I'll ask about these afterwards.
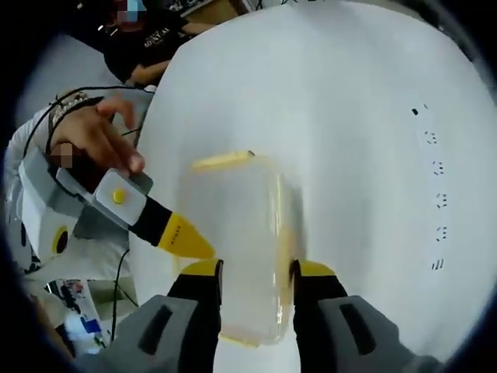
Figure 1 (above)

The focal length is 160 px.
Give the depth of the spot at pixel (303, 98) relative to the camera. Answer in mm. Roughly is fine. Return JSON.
{"value_mm": 196}
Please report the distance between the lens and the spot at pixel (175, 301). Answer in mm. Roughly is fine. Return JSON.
{"value_mm": 52}
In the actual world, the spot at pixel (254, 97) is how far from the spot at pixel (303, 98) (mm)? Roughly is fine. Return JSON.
{"value_mm": 76}
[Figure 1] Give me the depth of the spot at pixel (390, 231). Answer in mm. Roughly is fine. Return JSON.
{"value_mm": 134}
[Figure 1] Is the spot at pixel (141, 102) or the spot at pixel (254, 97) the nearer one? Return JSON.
{"value": "spot at pixel (254, 97)"}
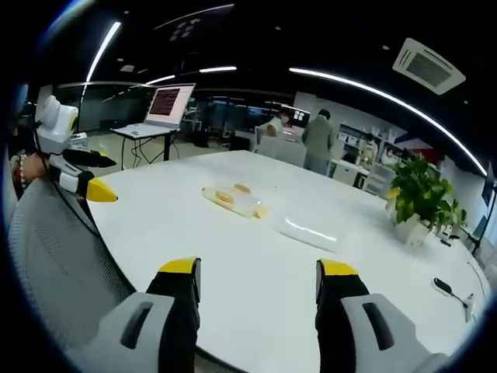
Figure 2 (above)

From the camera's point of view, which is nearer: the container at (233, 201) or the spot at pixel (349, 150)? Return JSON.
{"value": "container at (233, 201)"}
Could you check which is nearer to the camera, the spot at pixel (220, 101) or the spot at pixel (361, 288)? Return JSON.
{"value": "spot at pixel (361, 288)"}
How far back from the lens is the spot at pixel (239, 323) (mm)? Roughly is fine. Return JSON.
{"value_mm": 165}
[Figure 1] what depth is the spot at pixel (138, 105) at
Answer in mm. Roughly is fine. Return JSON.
{"value_mm": 356}
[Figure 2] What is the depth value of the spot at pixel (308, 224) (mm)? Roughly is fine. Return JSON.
{"value_mm": 448}
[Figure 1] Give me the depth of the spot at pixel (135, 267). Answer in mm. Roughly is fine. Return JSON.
{"value_mm": 295}
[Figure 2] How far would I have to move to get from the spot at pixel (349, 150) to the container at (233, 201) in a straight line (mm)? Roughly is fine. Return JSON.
{"value_mm": 5461}
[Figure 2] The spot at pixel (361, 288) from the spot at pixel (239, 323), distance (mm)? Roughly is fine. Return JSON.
{"value_mm": 181}
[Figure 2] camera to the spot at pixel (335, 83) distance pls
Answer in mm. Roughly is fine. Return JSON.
{"value_mm": 4142}
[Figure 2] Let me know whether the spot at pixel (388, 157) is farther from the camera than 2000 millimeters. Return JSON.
{"value": true}
